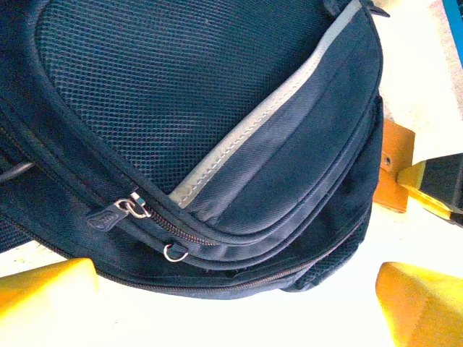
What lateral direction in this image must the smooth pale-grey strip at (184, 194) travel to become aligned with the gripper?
right
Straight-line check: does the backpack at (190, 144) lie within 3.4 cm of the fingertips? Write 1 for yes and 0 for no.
0
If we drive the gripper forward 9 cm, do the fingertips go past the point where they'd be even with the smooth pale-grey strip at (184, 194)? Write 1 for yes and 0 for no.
1
